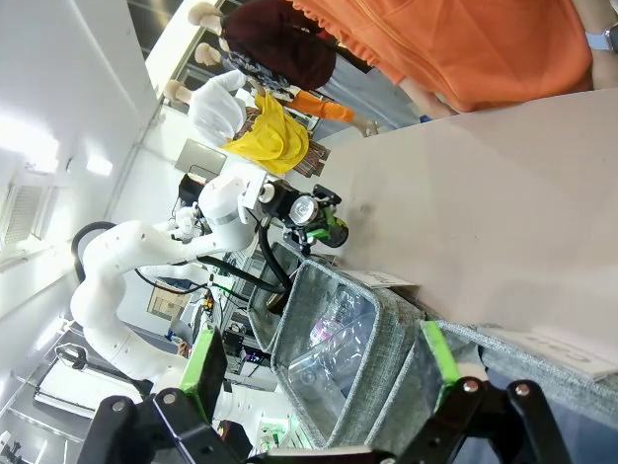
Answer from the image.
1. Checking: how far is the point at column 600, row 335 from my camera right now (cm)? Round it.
It's 23 centimetres away.
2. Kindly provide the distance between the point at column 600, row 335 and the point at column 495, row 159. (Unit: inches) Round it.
About 11 inches, straight-line.
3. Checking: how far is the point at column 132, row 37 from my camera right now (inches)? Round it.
Somewhere near 119 inches.
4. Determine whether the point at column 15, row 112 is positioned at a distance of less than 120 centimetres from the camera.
nope
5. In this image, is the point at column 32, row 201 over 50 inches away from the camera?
yep
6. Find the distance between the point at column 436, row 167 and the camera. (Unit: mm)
Roughly 568 millimetres.
